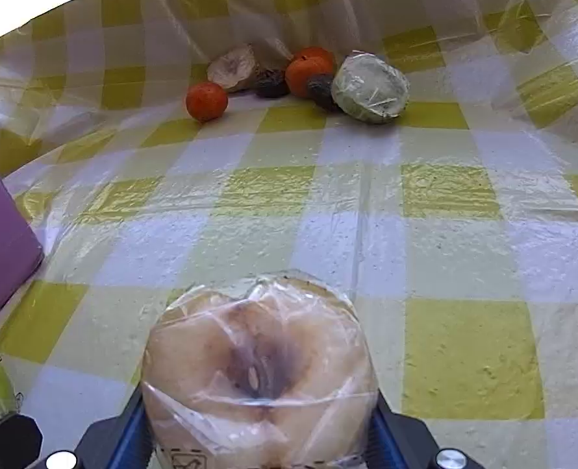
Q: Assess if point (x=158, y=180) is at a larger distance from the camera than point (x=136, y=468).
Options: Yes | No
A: Yes
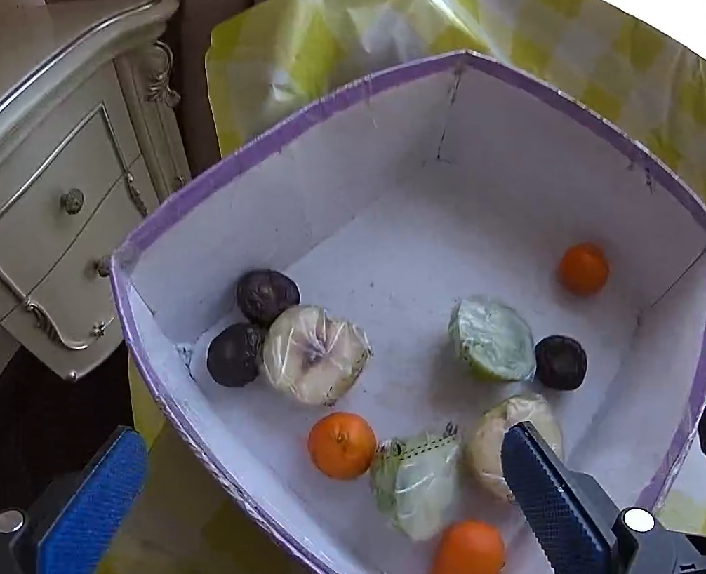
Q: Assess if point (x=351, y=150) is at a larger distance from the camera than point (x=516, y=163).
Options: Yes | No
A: No
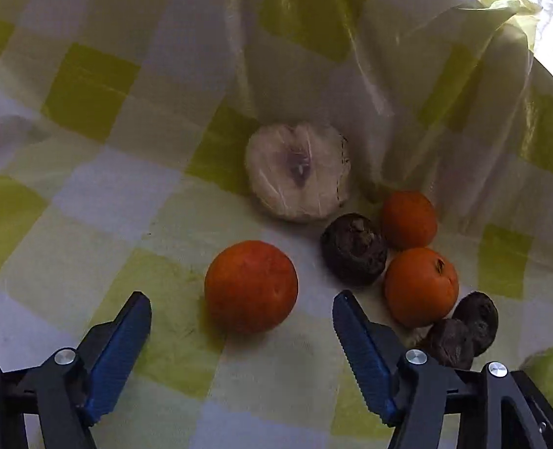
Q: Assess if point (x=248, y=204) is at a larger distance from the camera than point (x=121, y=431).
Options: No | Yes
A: Yes
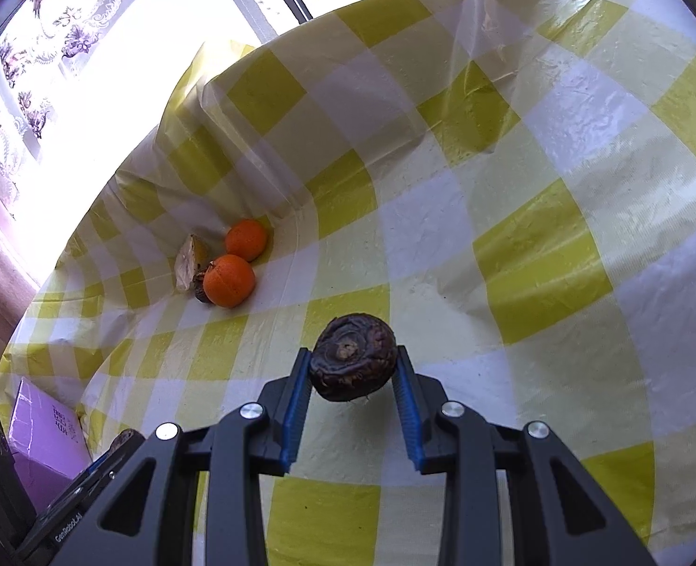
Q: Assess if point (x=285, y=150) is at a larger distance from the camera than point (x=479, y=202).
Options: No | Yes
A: Yes
